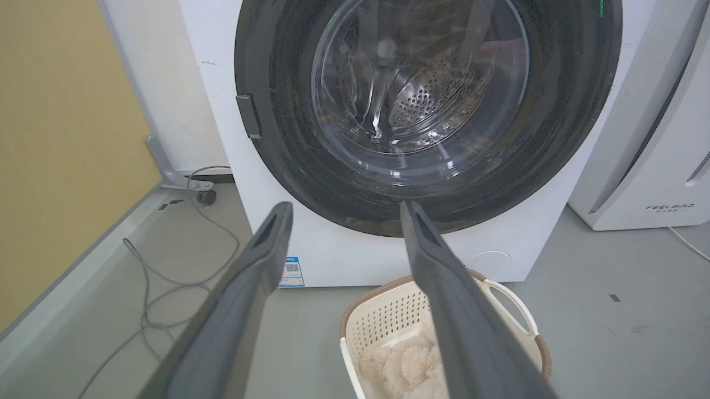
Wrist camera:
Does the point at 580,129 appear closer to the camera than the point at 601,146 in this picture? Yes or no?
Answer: Yes
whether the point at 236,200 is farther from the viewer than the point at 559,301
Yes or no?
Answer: Yes
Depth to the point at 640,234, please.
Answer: About 0.780 metres
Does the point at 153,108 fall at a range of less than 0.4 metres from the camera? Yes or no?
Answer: No
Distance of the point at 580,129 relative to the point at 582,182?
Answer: About 0.591 metres
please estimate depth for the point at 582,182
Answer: About 0.819 metres
